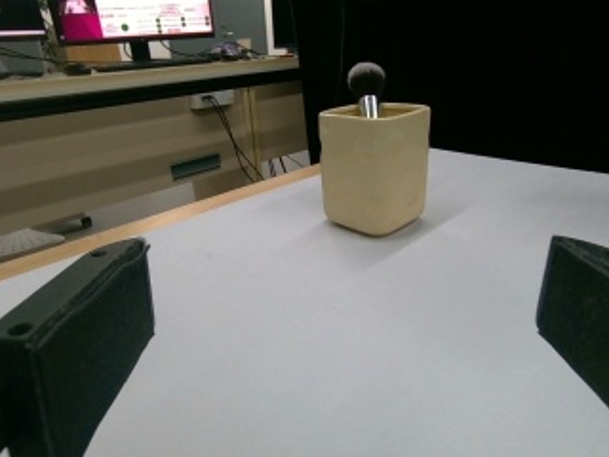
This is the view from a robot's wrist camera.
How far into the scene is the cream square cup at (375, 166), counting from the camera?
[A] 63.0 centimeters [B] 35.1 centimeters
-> [B]
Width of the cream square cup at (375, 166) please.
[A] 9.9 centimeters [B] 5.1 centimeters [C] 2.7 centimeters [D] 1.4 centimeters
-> [A]
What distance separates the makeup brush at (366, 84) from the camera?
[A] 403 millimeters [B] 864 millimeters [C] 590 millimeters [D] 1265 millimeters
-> [A]
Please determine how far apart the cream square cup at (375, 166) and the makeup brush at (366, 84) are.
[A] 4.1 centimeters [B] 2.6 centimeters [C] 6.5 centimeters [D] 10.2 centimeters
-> [D]
